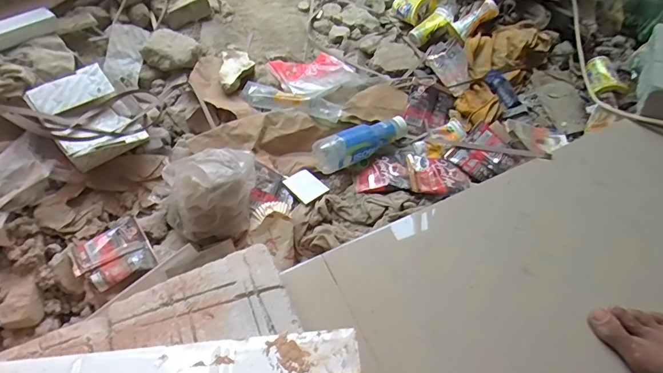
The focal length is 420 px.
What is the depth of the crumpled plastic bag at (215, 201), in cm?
66.1
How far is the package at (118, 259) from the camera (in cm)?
65.2
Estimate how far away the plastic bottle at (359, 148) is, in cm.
75.1
